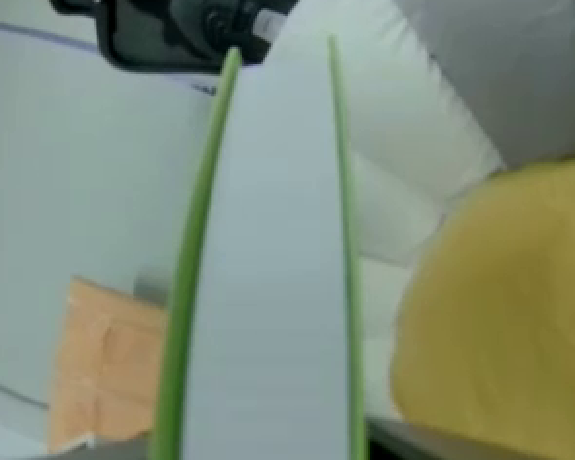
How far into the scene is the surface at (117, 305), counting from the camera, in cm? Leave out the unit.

95.2

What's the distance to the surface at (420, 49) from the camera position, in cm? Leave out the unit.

32.2

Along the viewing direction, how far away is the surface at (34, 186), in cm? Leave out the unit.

108.1

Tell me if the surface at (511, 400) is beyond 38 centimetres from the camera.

No

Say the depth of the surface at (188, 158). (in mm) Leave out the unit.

1230

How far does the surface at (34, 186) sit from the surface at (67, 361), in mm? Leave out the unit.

772

